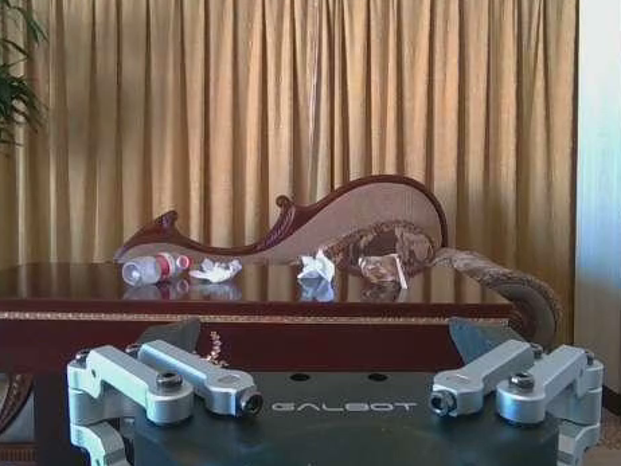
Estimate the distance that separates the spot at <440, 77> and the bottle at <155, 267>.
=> 8.2 feet
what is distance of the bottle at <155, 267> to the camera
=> 3.8 feet
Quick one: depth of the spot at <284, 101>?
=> 10.1 feet
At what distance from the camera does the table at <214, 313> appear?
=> 3.4 feet
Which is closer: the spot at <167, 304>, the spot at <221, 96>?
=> the spot at <167, 304>
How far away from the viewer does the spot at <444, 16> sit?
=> 10.2 feet
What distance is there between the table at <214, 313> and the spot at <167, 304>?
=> 0.3 feet
